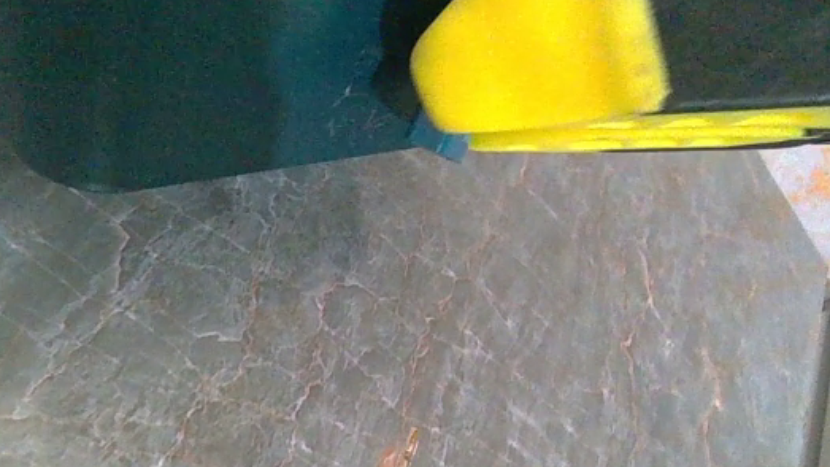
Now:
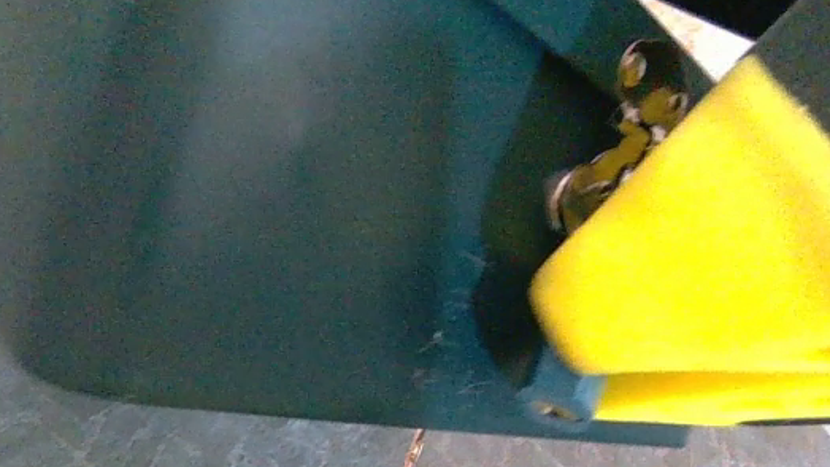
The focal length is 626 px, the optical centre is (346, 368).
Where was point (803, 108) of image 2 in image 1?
out of view
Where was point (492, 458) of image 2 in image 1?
[487, 195]
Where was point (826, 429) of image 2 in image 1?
[796, 215]
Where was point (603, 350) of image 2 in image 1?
moved
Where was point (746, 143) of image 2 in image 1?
out of view
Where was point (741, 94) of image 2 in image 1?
moved
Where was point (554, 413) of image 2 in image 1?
moved
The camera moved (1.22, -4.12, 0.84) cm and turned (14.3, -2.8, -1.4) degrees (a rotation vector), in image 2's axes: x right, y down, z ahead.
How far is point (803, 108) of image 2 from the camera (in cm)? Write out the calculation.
Match in image 1: out of view, so can't triangulate
Estimated depth ~ 6.2 cm
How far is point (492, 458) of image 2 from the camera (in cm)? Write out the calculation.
Match in image 1: (487, 195)
Lens distortion: small
Corrected for the turn = (487, 195) rotated by (-14.3, 2.8, 1.4) degrees = (516, 358)
Shift in y = 358 - 458 = -100 px
Pixels from centre = 358 - 368 = -10 px
Depth = (focal length * move down - pixels from centre * move ahead) / shift = (626 * (-4.12) - (-10) * 0.84) / (-100) = (-2579.12 - (-8.4)) / (-100) = -2570.72 / (-100) = 25.7 cm
